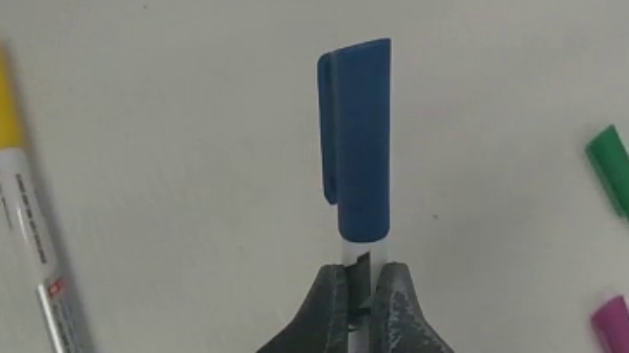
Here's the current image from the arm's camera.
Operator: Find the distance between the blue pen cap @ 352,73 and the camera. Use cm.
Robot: 13.2 cm.
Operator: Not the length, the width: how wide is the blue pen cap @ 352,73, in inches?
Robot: 0.5 in.
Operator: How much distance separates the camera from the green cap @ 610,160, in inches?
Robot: 10.8 in.
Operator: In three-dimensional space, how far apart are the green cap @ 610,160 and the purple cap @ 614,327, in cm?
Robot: 6.7 cm.
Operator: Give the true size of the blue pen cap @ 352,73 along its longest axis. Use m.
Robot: 0.040 m.
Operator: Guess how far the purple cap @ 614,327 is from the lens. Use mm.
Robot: 255 mm.
